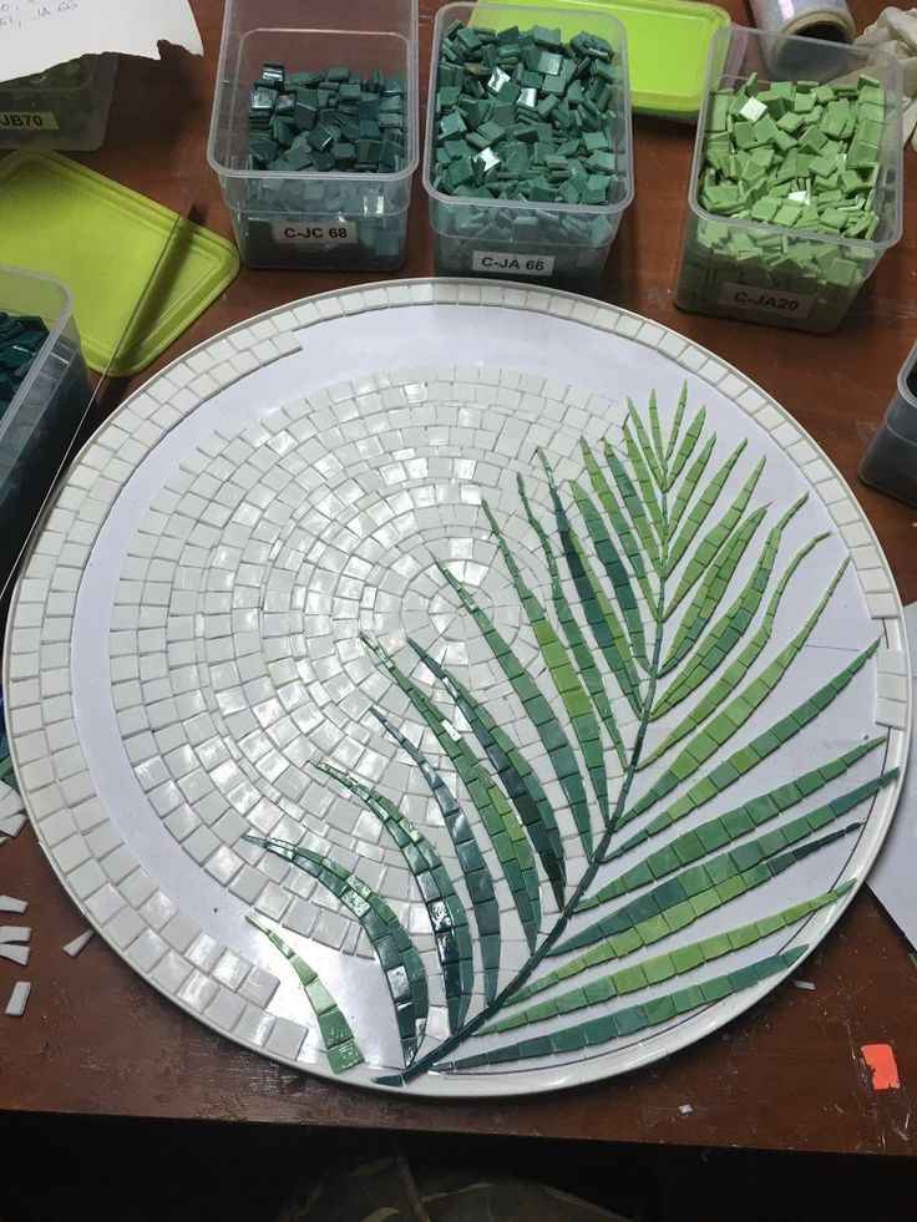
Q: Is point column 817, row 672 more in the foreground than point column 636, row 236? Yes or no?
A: yes
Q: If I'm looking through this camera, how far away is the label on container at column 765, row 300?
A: 0.911 meters
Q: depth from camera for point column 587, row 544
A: 0.839 meters
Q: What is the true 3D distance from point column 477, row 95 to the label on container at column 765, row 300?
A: 0.214 meters
